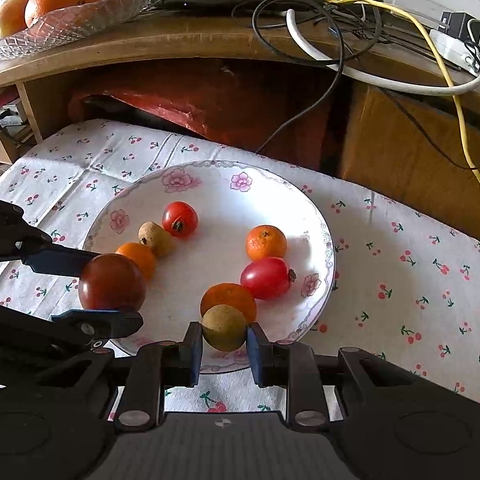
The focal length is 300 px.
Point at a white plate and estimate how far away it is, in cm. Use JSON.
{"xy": [233, 197], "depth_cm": 26.2}
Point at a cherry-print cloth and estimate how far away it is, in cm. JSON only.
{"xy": [417, 292], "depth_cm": 20.9}
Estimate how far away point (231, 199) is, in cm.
26.2
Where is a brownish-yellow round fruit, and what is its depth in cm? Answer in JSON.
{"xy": [224, 323], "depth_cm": 13.8}
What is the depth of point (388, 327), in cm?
19.7
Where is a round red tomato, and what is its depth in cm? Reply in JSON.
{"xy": [268, 278], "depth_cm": 19.2}
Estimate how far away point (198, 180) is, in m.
0.263
